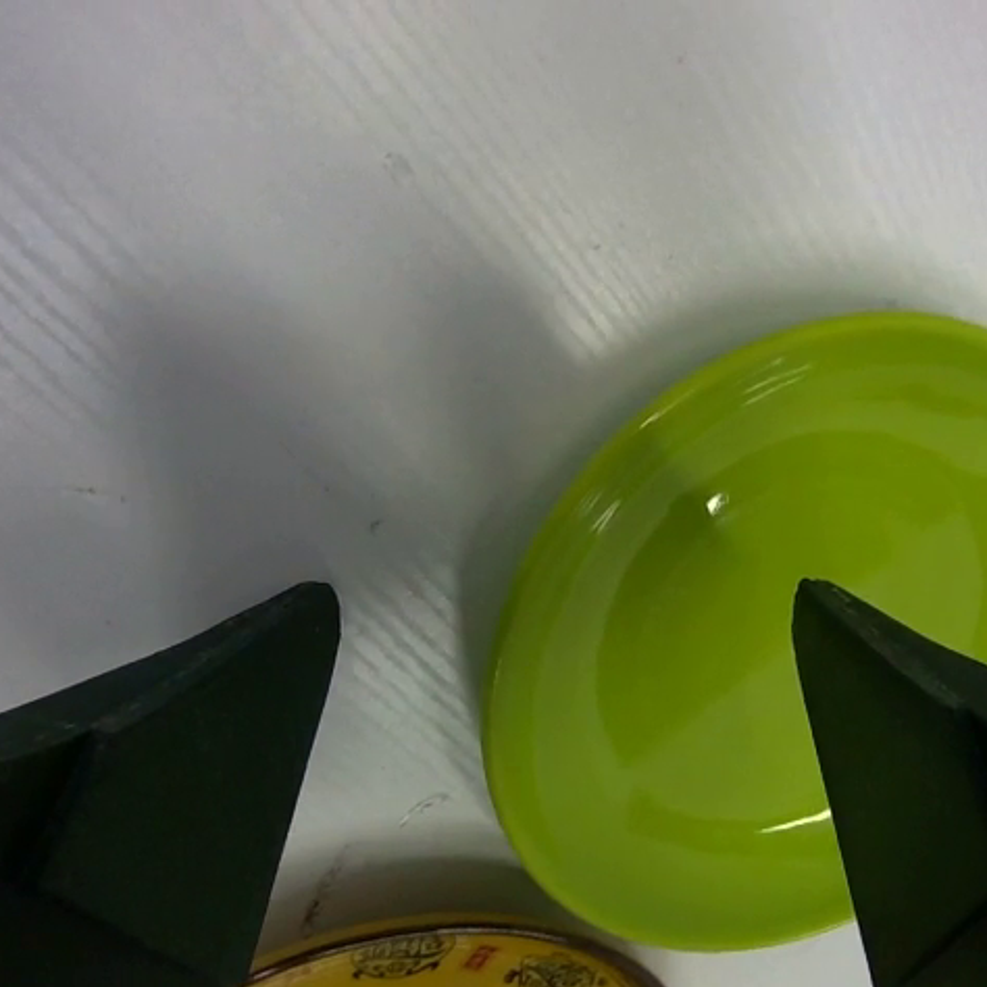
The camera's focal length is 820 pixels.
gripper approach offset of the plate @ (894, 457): 3.2 cm
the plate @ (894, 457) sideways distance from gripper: 6.8 cm right
